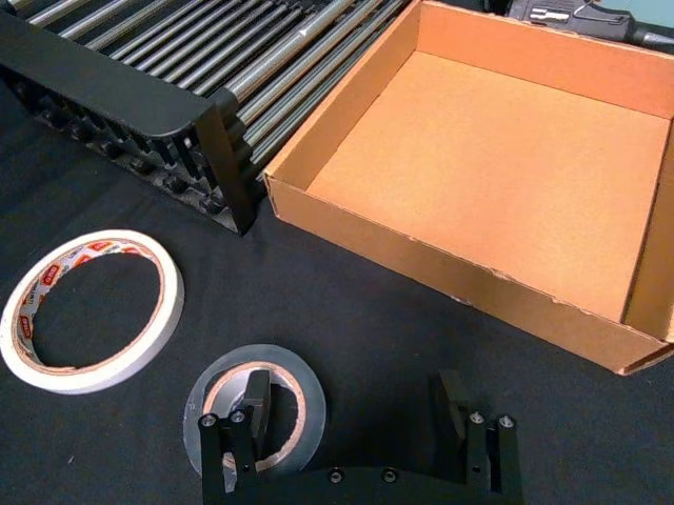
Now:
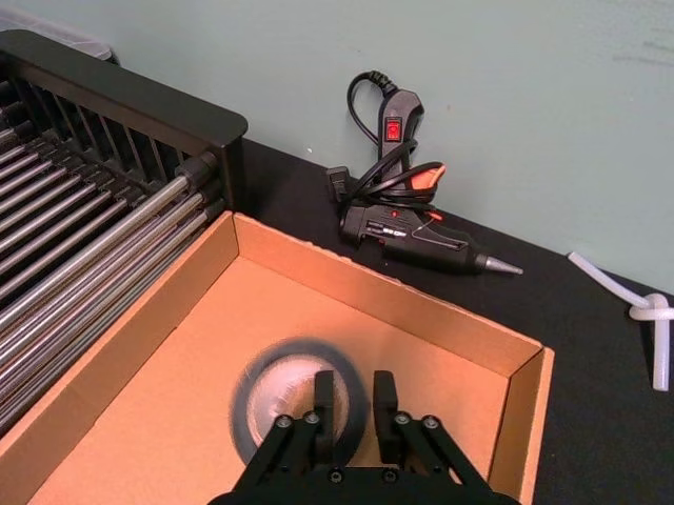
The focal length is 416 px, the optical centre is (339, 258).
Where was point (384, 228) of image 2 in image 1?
[547, 13]
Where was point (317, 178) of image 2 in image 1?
out of view
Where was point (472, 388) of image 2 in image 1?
[636, 127]
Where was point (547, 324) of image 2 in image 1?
out of view
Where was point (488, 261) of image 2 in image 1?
[646, 36]
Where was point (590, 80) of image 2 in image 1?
out of view
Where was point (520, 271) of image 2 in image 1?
out of view
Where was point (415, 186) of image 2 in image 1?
out of view
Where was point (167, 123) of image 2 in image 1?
out of view
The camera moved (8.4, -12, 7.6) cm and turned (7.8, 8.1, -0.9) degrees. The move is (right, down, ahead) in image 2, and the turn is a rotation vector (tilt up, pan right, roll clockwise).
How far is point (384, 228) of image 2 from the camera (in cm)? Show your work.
Same point in image 1: (547, 13)
Lens distortion: small
Without the rotation = (547, 13) rotated by (-7.8, -8.1, 0.9) degrees = (470, 97)
Disparity in y = 97 - 228 = -131 px
Pixels from centre = 97 - 258 = -161 px
Depth = (focal length * move down - pixels from centre * move ahead) / disparity = (416 * (-12) - (-161) * 7.6) / (-131) = (-4992 - (-1223.6)) / (-131) = -3768.4 / (-131) = 28.8 cm
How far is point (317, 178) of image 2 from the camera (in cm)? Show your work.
Same point in image 1: out of view, so can't triangulate
Estimated depth: about 34.8 cm
